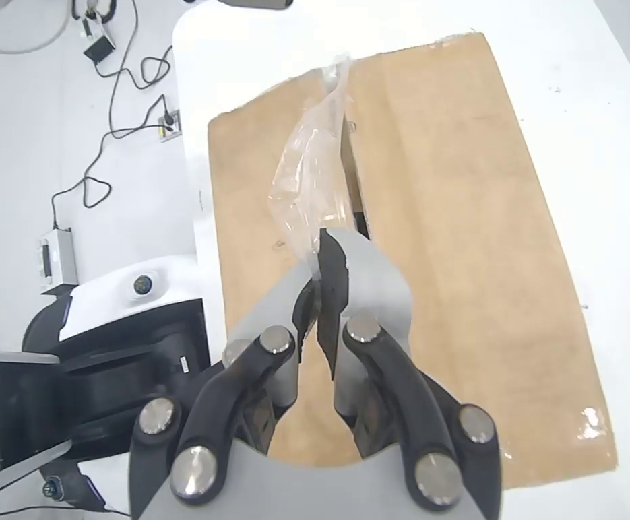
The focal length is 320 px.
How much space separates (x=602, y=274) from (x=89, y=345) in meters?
1.02

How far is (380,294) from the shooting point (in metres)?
0.10

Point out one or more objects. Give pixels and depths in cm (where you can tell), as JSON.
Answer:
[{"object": "power box", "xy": [54, 253], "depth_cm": 126.1}, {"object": "loose clear tape", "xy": [308, 178]}]

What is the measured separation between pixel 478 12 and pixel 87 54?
1713 millimetres

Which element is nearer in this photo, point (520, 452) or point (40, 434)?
point (520, 452)

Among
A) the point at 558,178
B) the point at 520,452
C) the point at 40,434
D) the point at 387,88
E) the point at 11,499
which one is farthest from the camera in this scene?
the point at 11,499

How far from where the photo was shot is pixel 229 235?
0.28 metres

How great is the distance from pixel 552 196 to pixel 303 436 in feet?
1.18

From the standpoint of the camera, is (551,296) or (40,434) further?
(40,434)

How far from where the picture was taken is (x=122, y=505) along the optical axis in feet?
2.35

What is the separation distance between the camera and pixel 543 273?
19.9 cm

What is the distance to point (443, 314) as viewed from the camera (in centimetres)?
21.3

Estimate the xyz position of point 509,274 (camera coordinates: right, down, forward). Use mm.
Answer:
(126, 10, 205)

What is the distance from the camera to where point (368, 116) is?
0.24 metres

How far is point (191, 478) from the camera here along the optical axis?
0.06 m

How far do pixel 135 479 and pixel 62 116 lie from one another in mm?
1927

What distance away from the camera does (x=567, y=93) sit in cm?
35.7

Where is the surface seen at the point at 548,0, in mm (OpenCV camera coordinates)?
(305, -341, 376)
